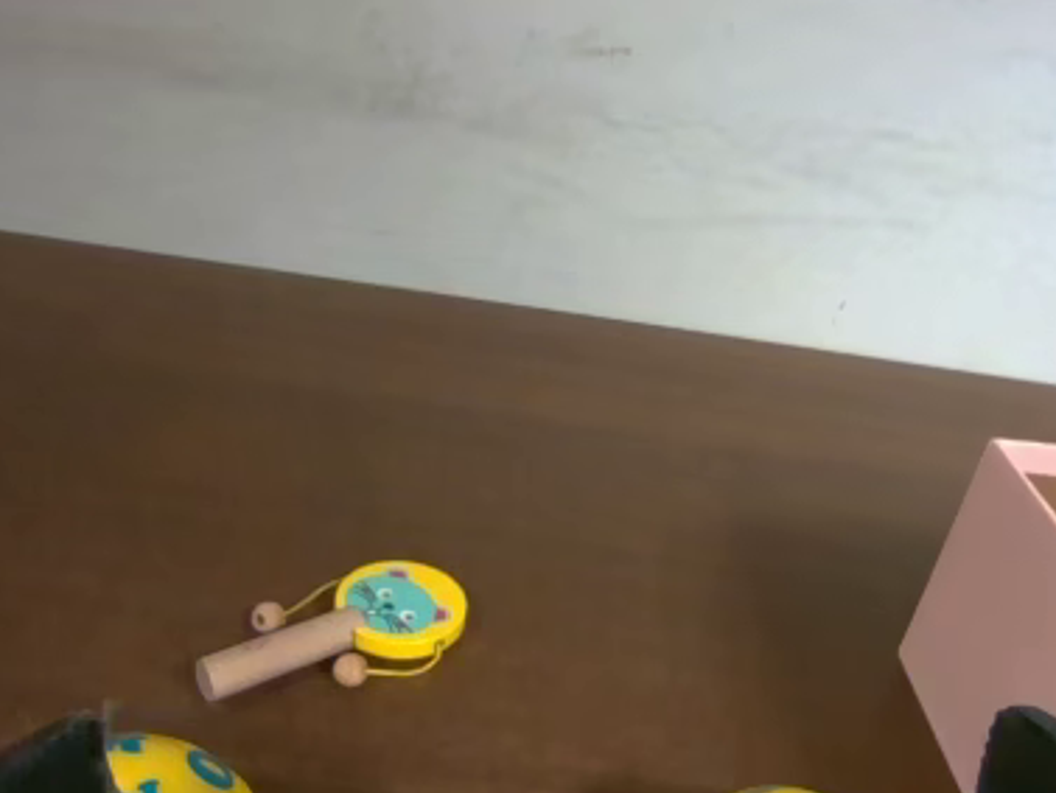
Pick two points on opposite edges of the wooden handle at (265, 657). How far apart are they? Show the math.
Physical span ≈ 5.8 cm
Opposite edges: (201, 682), (363, 621)
Span in the image = √((363 - 201)² + (682 - 621)²) = 173 px
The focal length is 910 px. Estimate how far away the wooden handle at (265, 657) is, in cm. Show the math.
Depth = focal length × physical span / span in the image = 910 × 5.8 / 173 = 30.5 cm
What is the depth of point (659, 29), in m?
0.532
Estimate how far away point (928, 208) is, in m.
0.570
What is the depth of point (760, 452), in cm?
49.7
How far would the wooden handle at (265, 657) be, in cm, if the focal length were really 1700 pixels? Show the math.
Depth = focal length × physical span / span in the image = 1700 × 5.8 / 173 = 57.0 cm
